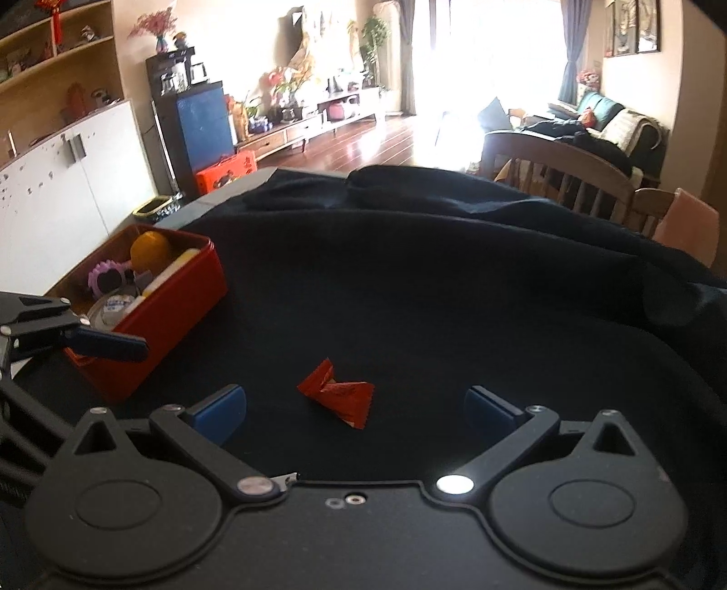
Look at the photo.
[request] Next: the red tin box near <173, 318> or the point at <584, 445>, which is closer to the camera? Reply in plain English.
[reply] The point at <584, 445>, it seems.
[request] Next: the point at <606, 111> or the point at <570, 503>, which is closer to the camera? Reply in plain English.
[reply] The point at <570, 503>, it seems.
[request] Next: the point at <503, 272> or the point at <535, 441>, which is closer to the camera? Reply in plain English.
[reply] The point at <535, 441>, it seems.
